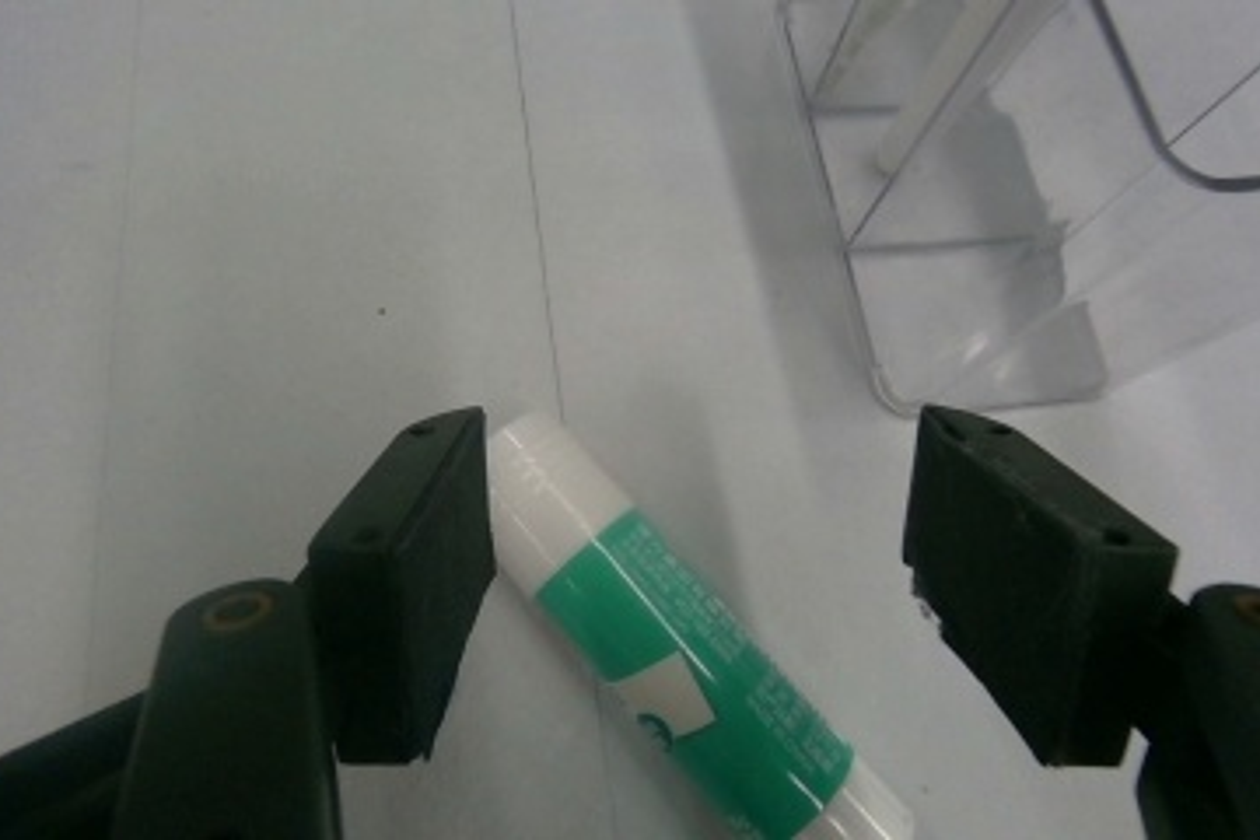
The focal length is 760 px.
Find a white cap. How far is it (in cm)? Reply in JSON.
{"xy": [558, 498], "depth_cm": 13.2}
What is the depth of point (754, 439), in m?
0.165
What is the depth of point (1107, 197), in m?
0.098
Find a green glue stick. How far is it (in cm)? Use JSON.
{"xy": [712, 701], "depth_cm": 12.4}
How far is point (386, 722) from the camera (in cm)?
7.1
